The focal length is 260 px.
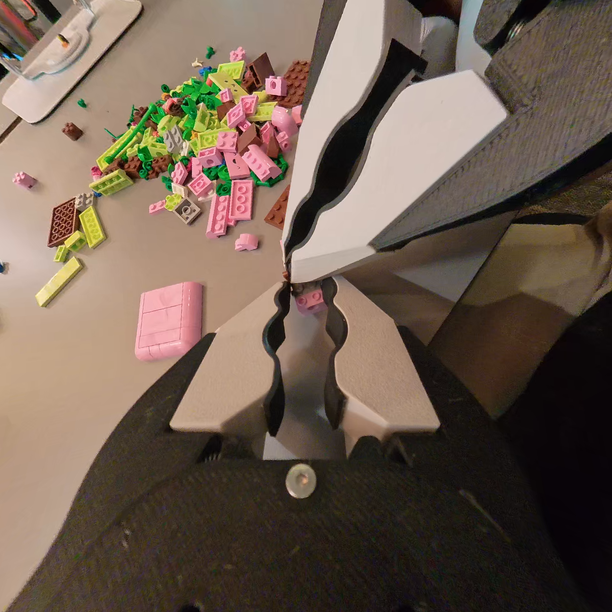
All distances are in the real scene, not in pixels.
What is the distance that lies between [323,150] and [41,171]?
38.7cm

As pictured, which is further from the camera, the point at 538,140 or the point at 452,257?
the point at 452,257

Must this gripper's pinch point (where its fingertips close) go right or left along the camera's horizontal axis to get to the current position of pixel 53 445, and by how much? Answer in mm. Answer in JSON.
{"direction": "left", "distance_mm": 173}

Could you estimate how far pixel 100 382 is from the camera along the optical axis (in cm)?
18.1

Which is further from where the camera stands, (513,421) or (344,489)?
(513,421)

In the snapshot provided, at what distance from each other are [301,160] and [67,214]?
10.87 inches

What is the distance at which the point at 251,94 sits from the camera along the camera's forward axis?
0.230 m

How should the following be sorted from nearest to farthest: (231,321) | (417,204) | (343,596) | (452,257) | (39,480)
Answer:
1. (343,596)
2. (417,204)
3. (231,321)
4. (452,257)
5. (39,480)

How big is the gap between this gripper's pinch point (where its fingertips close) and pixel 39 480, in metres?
0.220

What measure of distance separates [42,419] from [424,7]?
0.300 metres

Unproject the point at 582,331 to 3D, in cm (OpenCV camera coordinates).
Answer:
(15.2, 1.4, 14.1)

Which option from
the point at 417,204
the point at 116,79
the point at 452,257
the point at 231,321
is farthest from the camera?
the point at 116,79

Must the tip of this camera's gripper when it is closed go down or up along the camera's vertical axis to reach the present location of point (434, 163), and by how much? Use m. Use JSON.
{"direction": "up", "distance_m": 0.019}

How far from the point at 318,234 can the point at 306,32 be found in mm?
263

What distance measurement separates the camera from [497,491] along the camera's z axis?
0.052 m

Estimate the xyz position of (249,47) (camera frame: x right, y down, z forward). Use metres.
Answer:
(-0.056, -0.257, 0.255)

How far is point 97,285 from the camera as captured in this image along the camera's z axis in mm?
212

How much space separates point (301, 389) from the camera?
14.1 cm

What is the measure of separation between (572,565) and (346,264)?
144 mm

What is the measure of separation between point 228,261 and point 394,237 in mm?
137

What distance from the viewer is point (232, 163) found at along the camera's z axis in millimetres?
201

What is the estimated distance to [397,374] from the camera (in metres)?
0.078

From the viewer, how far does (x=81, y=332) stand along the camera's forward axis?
0.201m

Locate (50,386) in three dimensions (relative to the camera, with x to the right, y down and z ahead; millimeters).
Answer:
(-192, 61, 193)

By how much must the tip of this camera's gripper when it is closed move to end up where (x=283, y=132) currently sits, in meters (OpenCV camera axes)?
(-0.016, -0.113, 0.037)

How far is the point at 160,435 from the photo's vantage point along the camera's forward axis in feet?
0.202

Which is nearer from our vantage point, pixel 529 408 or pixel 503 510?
pixel 503 510
